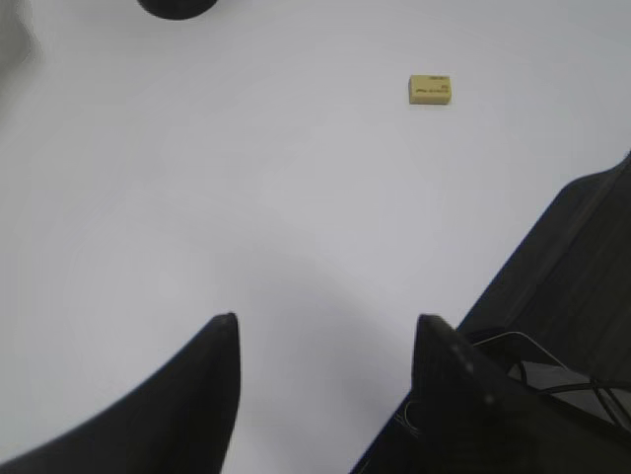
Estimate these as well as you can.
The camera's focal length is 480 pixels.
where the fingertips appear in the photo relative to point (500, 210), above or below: below
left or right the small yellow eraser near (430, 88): right
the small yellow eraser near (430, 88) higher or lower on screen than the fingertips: higher
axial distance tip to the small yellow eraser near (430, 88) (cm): 29.7
